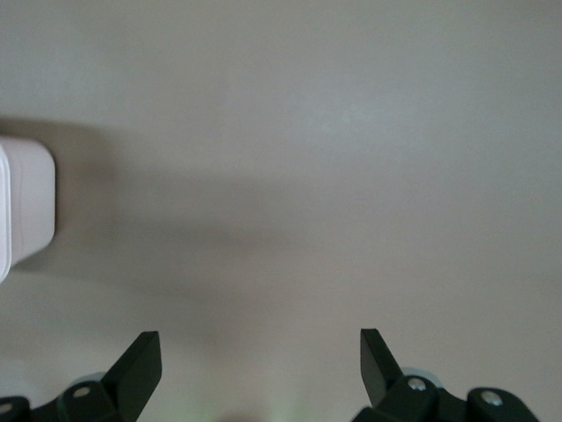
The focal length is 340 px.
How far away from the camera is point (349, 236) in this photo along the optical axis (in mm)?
588

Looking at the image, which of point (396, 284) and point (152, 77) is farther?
point (396, 284)

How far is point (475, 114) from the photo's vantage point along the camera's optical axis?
538 millimetres

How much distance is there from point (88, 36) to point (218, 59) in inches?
8.35

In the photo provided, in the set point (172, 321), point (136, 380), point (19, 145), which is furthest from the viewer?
point (172, 321)

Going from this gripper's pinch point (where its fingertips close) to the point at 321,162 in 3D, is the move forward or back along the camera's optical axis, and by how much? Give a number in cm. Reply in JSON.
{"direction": "forward", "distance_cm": 40.0}

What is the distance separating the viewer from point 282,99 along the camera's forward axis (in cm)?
54.6

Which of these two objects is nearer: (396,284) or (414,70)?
(414,70)

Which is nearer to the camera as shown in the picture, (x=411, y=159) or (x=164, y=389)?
(x=411, y=159)

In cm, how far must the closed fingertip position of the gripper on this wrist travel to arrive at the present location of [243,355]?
53.0

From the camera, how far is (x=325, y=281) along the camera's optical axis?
607 millimetres

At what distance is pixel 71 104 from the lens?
561mm

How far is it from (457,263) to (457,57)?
1.106 ft

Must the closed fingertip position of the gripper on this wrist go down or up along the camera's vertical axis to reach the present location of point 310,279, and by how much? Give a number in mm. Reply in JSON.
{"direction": "down", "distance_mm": 59}

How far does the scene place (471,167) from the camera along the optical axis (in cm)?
55.5

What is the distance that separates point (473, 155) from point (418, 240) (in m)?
0.165

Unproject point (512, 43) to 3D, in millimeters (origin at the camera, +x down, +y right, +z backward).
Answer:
(-258, 350, -515)

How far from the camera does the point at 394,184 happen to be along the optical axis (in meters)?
0.567

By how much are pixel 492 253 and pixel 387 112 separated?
30.4cm

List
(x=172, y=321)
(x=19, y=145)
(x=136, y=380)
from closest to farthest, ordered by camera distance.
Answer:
(x=136, y=380), (x=19, y=145), (x=172, y=321)

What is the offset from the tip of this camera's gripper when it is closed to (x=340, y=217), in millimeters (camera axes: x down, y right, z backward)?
(-51, 108, -419)

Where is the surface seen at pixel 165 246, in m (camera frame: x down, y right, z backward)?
(0.061, -0.210, -0.606)

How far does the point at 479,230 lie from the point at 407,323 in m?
0.206

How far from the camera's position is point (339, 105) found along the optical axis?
1.786 feet

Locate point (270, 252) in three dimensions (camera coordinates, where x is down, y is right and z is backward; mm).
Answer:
(71, -22, -601)

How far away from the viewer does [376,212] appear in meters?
0.578
